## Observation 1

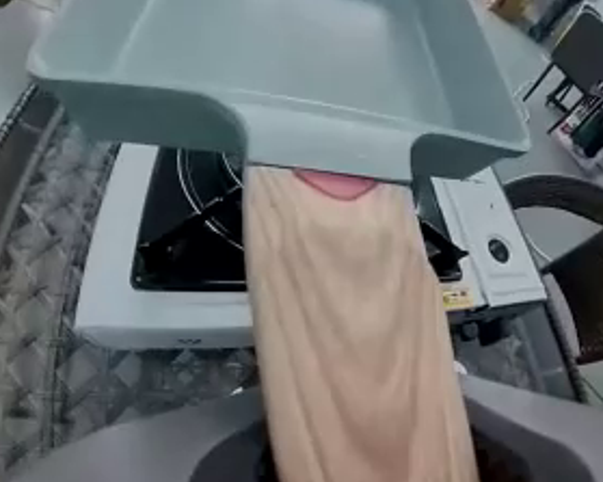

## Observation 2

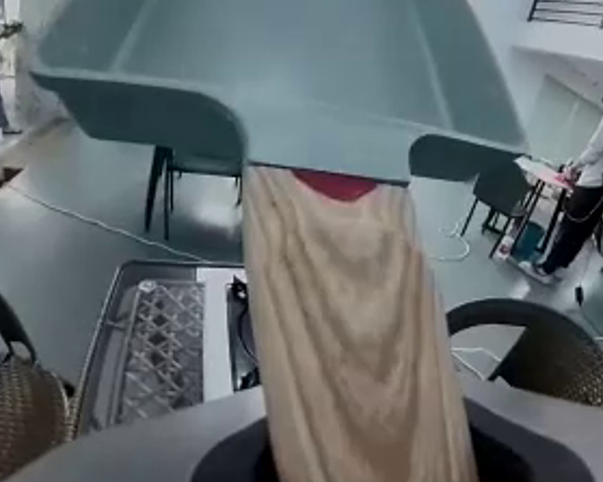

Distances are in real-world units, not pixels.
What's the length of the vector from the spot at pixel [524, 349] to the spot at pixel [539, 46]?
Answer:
about 5635 mm
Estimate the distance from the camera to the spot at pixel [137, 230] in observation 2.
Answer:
about 1850 mm
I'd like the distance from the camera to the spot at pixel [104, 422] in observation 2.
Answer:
about 426 mm
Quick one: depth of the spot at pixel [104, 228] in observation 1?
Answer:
about 205 mm
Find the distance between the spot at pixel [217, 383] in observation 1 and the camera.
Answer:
about 271 mm
